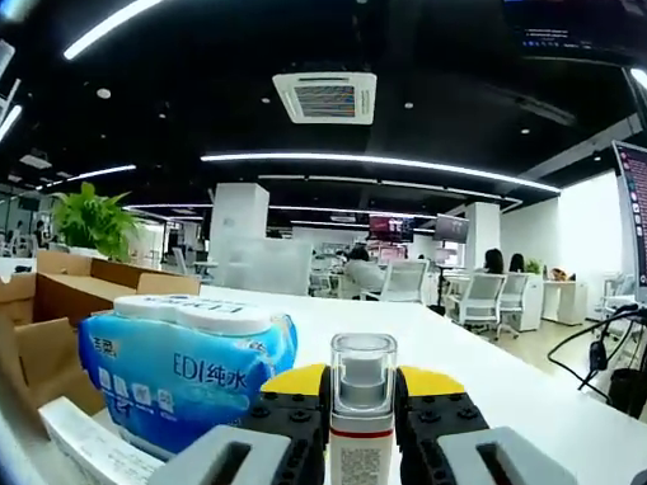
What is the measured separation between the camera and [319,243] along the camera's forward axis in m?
4.789

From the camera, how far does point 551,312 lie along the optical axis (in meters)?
3.157

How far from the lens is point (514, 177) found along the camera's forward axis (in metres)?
3.779

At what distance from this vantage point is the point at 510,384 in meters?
0.256

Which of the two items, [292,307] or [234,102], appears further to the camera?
[234,102]

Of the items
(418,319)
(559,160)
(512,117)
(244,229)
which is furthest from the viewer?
(244,229)

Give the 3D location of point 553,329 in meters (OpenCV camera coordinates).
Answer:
(3.371, 1.305, 2.715)

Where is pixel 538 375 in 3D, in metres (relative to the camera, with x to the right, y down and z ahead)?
(0.309, 0.197, 0.261)

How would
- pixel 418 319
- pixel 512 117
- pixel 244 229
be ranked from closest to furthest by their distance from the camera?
pixel 418 319, pixel 512 117, pixel 244 229

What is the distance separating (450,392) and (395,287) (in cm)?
232.6

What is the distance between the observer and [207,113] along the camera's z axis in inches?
114.17

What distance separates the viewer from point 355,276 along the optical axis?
2916mm

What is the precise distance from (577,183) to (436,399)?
18.584ft

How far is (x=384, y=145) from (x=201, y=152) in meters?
2.947

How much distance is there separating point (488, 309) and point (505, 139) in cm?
244.7

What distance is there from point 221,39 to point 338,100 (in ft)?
4.342

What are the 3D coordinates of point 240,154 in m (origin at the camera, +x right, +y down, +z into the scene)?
(-1.332, -1.391, 3.952)

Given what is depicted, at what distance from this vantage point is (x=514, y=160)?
347.9 centimetres

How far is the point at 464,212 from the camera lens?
5.026 m

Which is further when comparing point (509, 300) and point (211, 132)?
point (211, 132)

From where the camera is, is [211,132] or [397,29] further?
[211,132]

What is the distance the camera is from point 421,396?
77 millimetres
